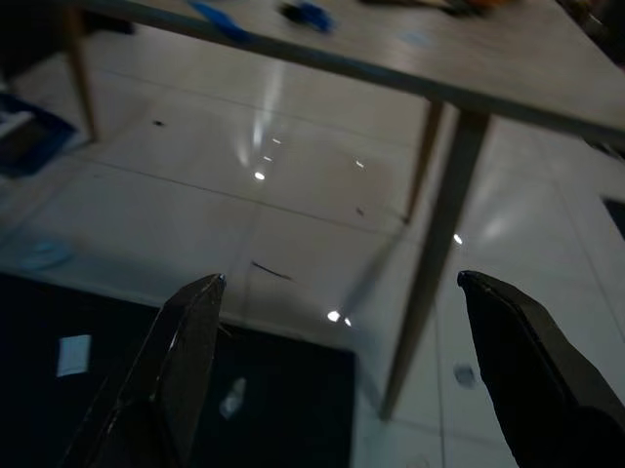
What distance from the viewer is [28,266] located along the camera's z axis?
94.6 centimetres

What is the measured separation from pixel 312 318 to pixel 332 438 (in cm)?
26.9

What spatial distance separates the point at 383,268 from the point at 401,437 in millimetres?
430

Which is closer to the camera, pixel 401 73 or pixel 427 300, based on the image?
pixel 401 73

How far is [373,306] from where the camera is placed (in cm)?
101.7

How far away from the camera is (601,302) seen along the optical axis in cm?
115.6

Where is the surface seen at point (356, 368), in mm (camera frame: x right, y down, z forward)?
(97, 313, 898)

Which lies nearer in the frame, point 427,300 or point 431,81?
point 431,81

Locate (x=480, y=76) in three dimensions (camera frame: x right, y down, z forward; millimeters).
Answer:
(160, -147, 381)

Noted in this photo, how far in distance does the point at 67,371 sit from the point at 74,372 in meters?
0.01

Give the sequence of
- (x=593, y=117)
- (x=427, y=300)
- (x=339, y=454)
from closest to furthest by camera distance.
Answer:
(x=593, y=117), (x=427, y=300), (x=339, y=454)

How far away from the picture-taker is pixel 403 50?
394mm

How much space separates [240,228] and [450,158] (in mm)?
732

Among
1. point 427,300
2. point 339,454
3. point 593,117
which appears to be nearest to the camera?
point 593,117

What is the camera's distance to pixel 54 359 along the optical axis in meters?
0.81

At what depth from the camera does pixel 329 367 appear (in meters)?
0.89

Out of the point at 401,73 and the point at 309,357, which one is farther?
the point at 309,357

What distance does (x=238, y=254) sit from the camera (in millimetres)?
1067

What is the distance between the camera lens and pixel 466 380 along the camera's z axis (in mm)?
924

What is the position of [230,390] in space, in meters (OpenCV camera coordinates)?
(-0.171, 0.332, 0.820)

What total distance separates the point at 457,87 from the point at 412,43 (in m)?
0.08

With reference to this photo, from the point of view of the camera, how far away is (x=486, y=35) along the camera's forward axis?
0.47 m

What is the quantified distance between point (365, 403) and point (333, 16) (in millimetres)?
741
